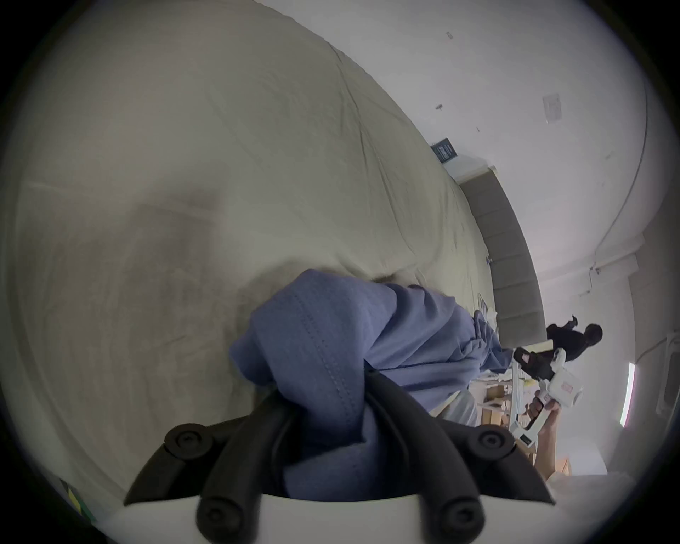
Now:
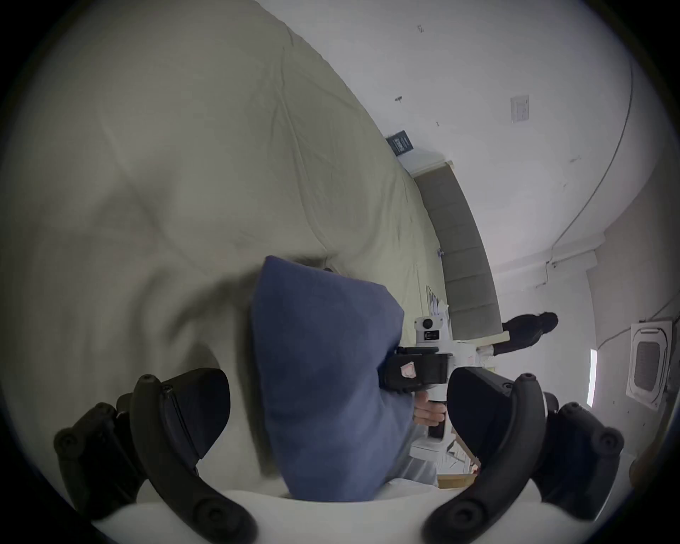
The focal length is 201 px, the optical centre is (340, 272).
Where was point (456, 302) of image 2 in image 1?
[504, 309]
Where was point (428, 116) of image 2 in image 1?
[469, 124]
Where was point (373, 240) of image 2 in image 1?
[438, 246]
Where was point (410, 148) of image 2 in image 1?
[454, 155]
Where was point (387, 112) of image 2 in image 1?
[429, 120]
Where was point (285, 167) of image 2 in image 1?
[377, 183]
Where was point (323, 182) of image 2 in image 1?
[401, 196]
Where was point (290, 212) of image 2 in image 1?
[388, 220]
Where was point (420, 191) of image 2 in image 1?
[467, 198]
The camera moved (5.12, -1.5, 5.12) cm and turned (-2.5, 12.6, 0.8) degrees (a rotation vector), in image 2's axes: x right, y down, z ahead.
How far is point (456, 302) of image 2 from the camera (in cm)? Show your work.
Match in image 1: (504, 309)
Lens distortion: too large to triangulate
Depth ≈ 96.4 cm
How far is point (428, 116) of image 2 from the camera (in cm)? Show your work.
Match in image 1: (469, 124)
Lens distortion: too large to triangulate
Depth ≈ 87.8 cm
